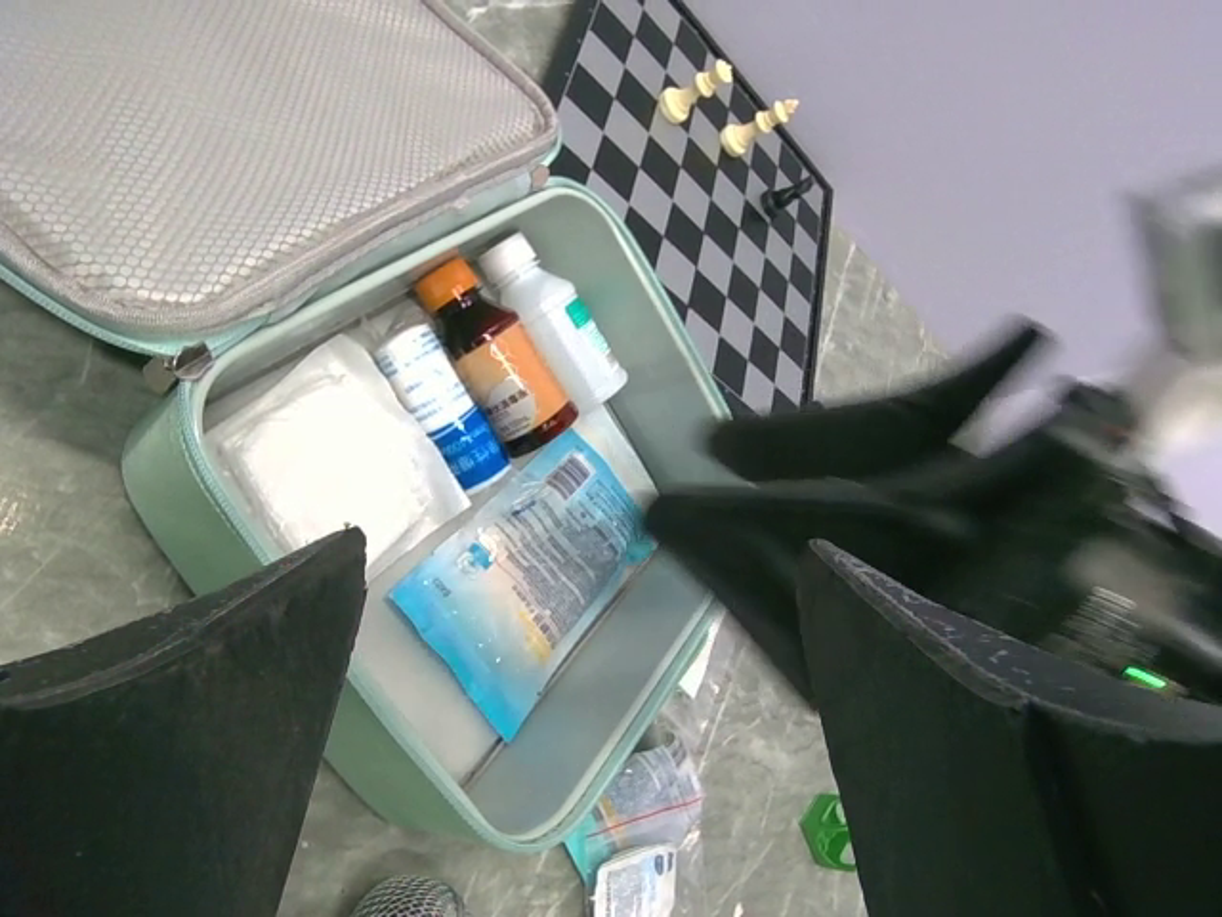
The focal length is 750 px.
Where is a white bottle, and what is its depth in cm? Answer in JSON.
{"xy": [545, 300], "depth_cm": 39.4}
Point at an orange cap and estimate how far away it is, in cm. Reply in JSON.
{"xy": [447, 281], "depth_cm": 36.2}
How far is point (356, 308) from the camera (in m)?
0.32
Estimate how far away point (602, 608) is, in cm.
41.9
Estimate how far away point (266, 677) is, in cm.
10.7
